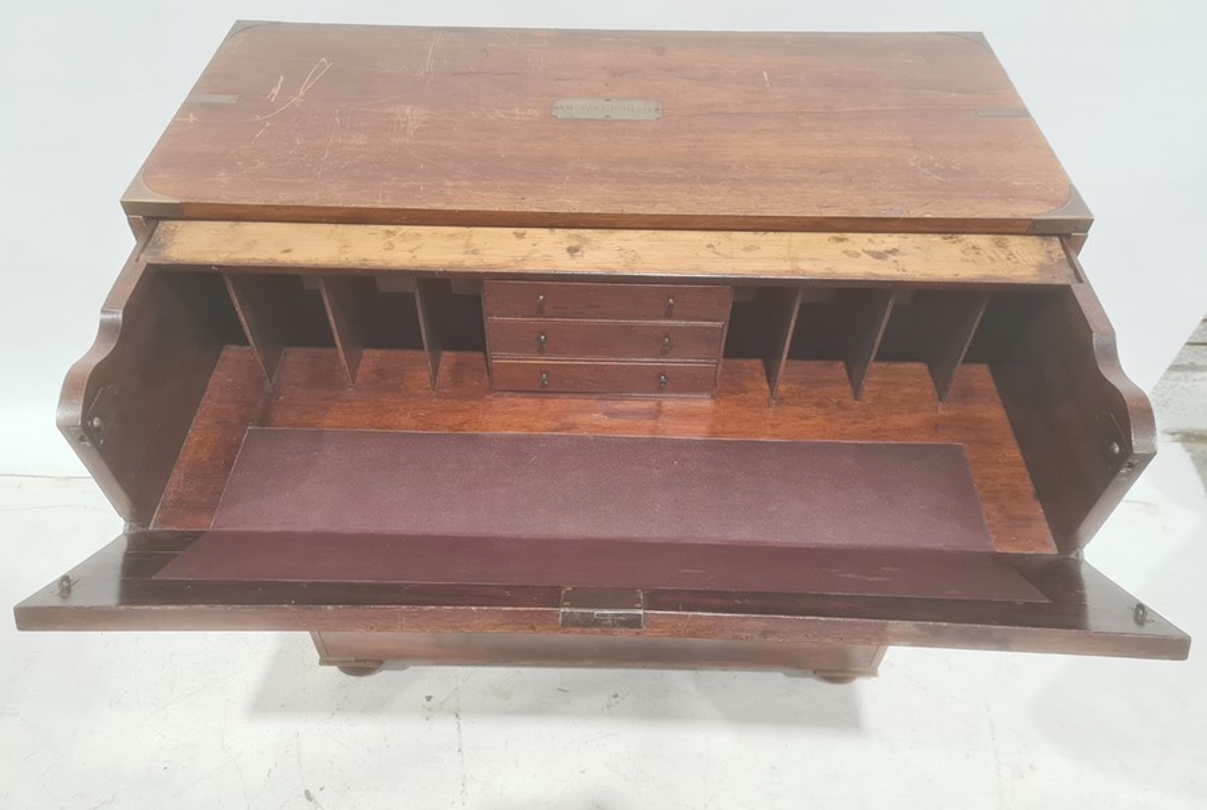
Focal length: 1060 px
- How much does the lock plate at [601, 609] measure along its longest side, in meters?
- It's 0.070 meters long.
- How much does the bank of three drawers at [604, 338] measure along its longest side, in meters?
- It's 0.235 meters long.
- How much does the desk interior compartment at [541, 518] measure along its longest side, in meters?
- It's 1.028 meters long.
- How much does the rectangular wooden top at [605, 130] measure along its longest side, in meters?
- It's 0.877 meters long.
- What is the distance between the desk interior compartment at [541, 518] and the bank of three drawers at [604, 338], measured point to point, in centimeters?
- Somewhere around 18.9 centimeters.
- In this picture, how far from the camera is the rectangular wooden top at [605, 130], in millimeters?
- The camera is 1053 millimeters from the rectangular wooden top at [605, 130].
